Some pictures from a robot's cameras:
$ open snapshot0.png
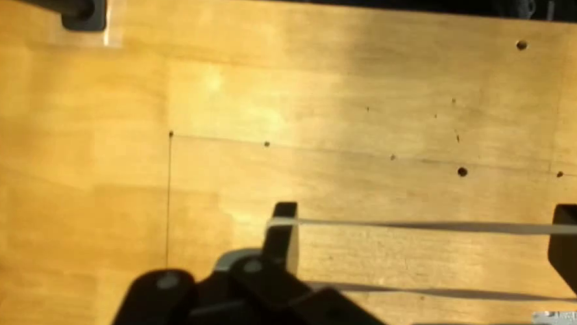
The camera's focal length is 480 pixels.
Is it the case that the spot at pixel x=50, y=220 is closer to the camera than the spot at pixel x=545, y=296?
No.
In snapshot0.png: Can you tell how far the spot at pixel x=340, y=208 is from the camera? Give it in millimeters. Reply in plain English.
The spot at pixel x=340, y=208 lies at roughly 495 mm from the camera.
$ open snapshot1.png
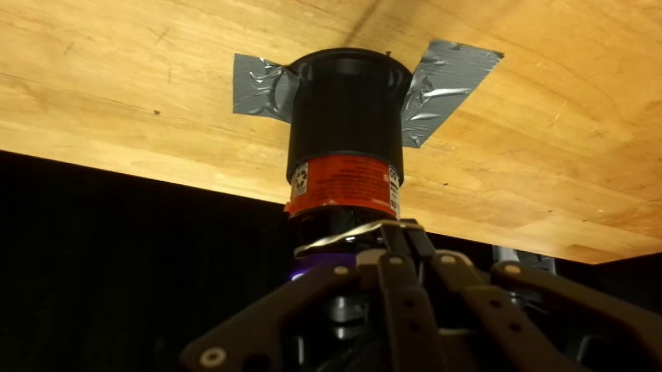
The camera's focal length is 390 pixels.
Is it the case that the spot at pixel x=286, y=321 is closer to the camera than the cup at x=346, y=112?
Yes.
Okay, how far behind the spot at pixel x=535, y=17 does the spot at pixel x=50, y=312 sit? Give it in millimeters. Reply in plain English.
The spot at pixel x=50, y=312 is farther from the camera than the spot at pixel x=535, y=17 by 384 mm.
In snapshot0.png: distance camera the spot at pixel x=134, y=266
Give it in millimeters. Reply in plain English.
The spot at pixel x=134, y=266 sits 552 mm from the camera.
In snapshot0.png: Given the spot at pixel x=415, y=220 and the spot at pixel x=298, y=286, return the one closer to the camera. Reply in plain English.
Of the spot at pixel x=415, y=220 and the spot at pixel x=298, y=286, the lower depth value goes to the spot at pixel x=298, y=286.
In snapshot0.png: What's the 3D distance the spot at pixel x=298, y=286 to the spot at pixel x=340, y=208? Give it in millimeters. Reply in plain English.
distance from the spot at pixel x=298, y=286 to the spot at pixel x=340, y=208 is roughly 391 mm
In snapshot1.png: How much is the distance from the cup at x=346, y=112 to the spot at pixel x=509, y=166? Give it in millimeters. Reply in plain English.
The distance separating the cup at x=346, y=112 and the spot at pixel x=509, y=166 is roughly 222 mm.
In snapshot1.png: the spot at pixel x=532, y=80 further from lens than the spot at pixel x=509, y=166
No.
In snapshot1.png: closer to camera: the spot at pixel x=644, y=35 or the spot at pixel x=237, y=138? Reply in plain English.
Between the spot at pixel x=644, y=35 and the spot at pixel x=237, y=138, the one more in the foreground is the spot at pixel x=644, y=35.
